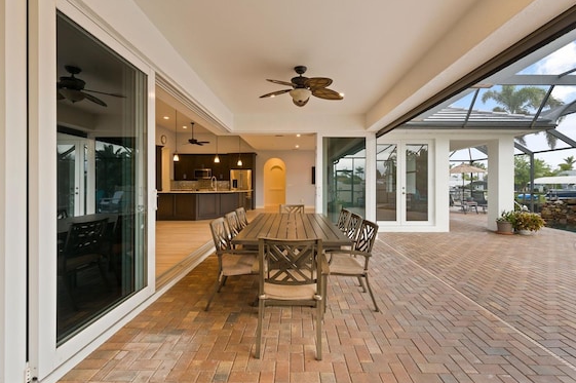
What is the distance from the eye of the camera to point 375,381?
1618mm

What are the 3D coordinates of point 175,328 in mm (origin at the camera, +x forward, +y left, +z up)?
(2237, 901, -1091)

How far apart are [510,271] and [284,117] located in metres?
4.57

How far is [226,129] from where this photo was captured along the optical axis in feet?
18.4

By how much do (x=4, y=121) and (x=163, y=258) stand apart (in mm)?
3088

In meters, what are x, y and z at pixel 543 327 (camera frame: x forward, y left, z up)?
(2.20, -2.12, -1.12)

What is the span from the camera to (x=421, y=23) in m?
2.43

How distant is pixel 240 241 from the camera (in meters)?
2.28

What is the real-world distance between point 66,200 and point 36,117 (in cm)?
53

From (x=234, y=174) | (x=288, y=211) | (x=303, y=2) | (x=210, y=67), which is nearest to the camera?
(x=303, y=2)

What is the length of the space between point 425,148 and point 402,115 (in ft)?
8.43

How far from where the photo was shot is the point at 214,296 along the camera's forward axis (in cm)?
256

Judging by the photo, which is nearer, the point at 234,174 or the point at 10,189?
the point at 10,189

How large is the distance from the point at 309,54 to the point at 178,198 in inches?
256

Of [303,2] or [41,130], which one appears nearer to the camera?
[41,130]

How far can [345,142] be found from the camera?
590 centimetres

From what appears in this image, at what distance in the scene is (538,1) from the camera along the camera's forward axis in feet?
5.21

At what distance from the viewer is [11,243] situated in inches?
57.7

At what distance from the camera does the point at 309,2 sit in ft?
7.17

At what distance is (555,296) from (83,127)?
462 cm

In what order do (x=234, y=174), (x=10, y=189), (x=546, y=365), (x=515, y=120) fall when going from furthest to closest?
(x=234, y=174), (x=515, y=120), (x=546, y=365), (x=10, y=189)

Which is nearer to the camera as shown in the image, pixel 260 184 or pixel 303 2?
pixel 303 2

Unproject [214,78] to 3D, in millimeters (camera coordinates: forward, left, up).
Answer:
(3874, 1054, 1624)
